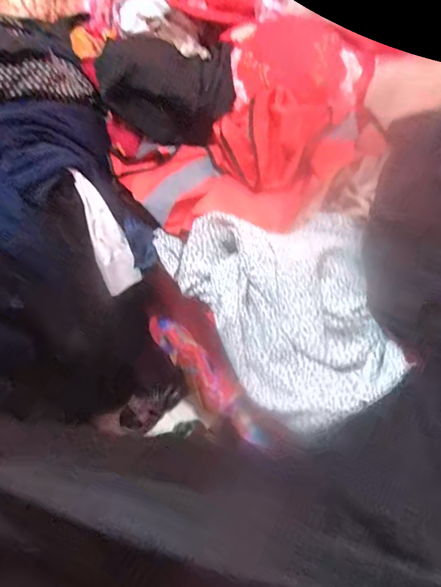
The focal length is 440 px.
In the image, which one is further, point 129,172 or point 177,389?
point 177,389

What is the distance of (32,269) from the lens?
740 mm

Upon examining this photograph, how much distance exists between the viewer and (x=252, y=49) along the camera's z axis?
77.6 centimetres

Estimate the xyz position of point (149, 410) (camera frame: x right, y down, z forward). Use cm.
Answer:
(-16.9, 27.9, 103.9)

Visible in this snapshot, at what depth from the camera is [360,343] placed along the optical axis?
551 millimetres

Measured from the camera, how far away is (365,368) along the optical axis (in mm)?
534

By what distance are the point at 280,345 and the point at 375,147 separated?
36.6 cm

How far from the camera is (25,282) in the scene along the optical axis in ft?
2.447

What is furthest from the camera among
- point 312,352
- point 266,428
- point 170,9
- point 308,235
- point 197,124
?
point 170,9

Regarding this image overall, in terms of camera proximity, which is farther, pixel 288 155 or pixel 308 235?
pixel 288 155

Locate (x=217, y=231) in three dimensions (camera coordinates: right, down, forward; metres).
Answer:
(-0.004, -0.094, 0.666)

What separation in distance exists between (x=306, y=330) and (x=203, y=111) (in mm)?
440

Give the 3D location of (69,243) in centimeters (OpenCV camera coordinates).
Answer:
(-26.4, -8.7, 76.0)

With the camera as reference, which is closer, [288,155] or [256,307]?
[256,307]

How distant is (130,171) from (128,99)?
4.60 inches

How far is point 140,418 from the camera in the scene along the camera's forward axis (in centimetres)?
103.0

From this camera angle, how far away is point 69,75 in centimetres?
72.5

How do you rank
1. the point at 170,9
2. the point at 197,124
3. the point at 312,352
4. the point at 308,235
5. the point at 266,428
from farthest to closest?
the point at 170,9
the point at 197,124
the point at 266,428
the point at 308,235
the point at 312,352

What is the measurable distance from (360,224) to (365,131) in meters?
0.200

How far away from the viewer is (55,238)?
0.735 metres

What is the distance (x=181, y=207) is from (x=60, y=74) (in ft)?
0.961

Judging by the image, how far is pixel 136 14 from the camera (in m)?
0.935

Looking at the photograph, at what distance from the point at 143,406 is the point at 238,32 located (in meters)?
0.845
